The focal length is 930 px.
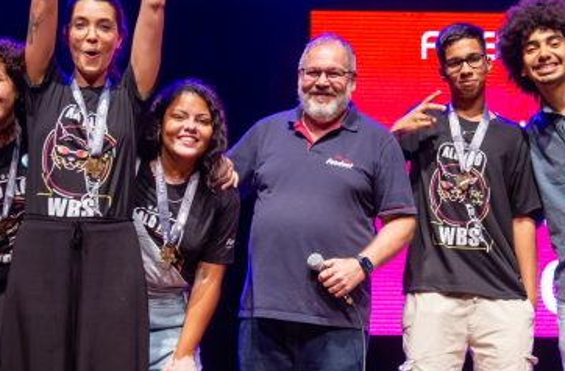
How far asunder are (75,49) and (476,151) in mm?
1488

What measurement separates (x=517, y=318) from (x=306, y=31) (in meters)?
3.14

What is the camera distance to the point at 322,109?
3207mm

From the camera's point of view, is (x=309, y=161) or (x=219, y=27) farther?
(x=219, y=27)

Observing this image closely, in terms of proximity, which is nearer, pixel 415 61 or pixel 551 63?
pixel 551 63

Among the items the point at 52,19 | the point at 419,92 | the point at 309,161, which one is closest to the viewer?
the point at 52,19

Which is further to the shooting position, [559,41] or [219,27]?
[219,27]

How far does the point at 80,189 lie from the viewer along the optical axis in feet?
8.57

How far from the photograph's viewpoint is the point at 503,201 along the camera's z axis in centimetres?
335

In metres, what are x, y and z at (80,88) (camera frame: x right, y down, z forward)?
(-0.59, -0.29, 2.73)

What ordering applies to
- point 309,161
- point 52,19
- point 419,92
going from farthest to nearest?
point 419,92, point 309,161, point 52,19

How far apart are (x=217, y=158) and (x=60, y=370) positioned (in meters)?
0.84

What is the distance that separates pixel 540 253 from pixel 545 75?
231 centimetres

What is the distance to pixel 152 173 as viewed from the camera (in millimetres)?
2966

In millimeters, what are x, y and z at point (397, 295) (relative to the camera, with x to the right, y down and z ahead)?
(671, 643, 5423)

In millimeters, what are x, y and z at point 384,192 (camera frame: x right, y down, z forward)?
(350, 24, 3176)

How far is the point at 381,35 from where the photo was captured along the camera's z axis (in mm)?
5713

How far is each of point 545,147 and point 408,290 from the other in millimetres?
708

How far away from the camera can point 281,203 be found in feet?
10.3

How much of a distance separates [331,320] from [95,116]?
3.29 ft

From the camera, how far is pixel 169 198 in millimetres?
2938

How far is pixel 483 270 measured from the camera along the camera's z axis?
3260 millimetres

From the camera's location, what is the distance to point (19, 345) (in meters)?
2.54
